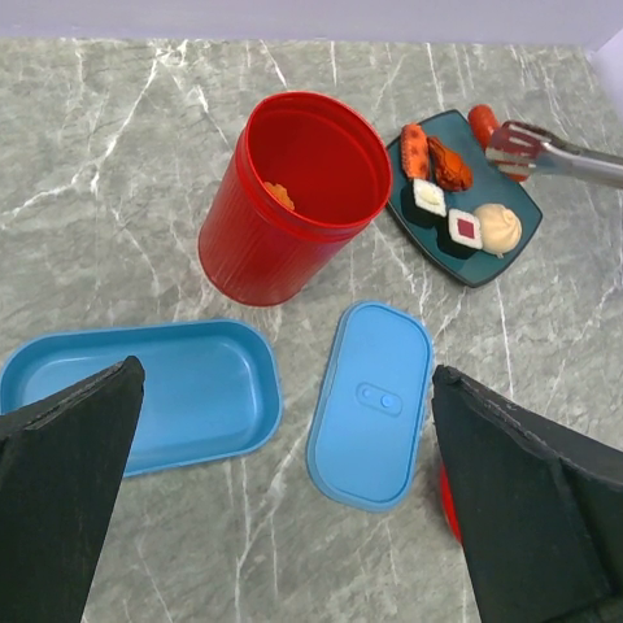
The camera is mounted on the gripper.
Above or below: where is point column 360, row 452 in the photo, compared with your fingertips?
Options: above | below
below
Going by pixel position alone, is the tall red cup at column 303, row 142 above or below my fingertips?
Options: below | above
above
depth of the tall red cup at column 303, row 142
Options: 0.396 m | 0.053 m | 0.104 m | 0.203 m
0.396 m
